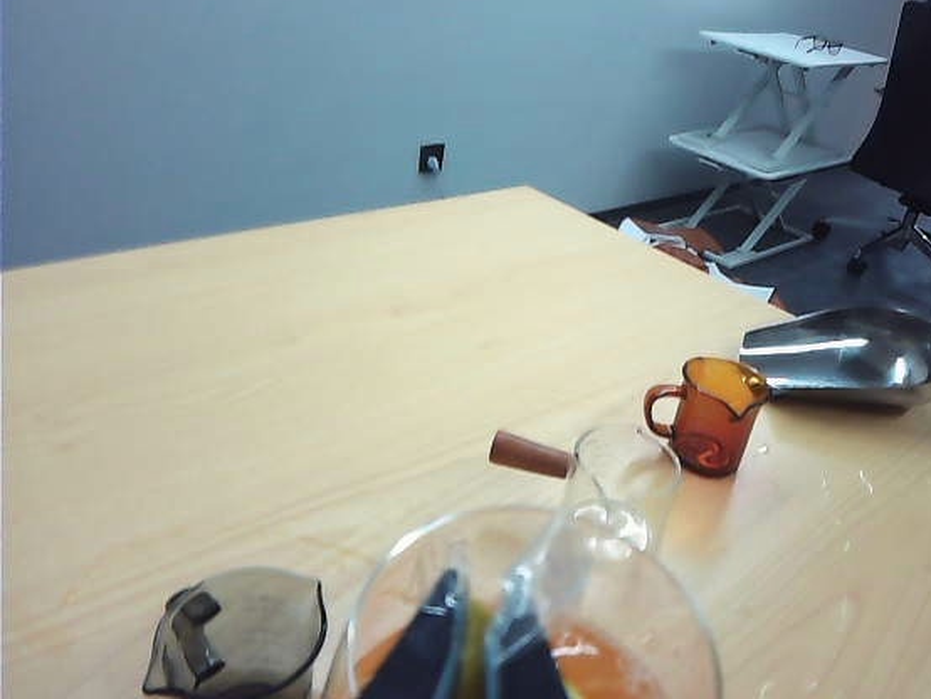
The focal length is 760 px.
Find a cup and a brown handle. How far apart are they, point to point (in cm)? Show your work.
Cup: at (723, 395), depth ≈ 49.3 cm
Brown handle: at (513, 451), depth ≈ 42.6 cm
Gap in the image plane ≈ 13.4 cm
Depth gap = 49.3 − 42.6 = 6.7 cm
Total distance = √(gap in the image plane² + depth gap²) = √(13.4² + 6.7²) = 15.0 cm
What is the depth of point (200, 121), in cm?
172.7
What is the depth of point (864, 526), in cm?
48.7
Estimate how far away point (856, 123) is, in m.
3.642
